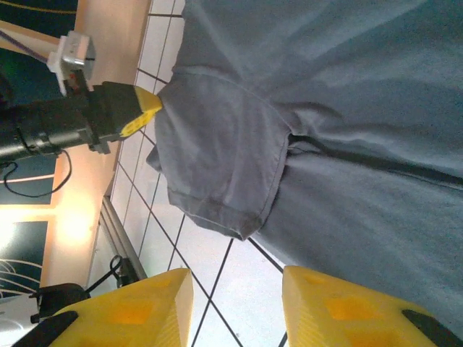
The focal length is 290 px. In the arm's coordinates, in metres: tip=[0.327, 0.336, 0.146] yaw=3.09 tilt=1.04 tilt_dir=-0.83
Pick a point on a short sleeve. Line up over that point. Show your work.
Short sleeve: pixel (224, 159)
Spot straight below the gripper: (402, 254)
Gap right in the picture ≈ -0.164 m
Gap up in the picture ≈ 0.094 m
Picture right, in the arm's axes = (cos(yaw), sin(yaw)) = (cos(3.09), sin(3.09)) = (-0.999, 0.052)
Picture up, in the arm's axes = (-sin(yaw), cos(yaw)) = (-0.052, -0.999)
Move = gap right * picture right + gap up * picture up = -0.164 * (-0.999, 0.052) + 0.094 * (-0.052, -0.999) = (0.159, -0.102) m
Target = tip + move = (0.327, 0.336) + (0.159, -0.102) = (0.486, 0.234) m
Length of the move = sqrt(0.159^2 + (-0.102)^2) = 0.189 m
Lined up before moving (within 0.02 m)? 0.189 >= 0.02, so no
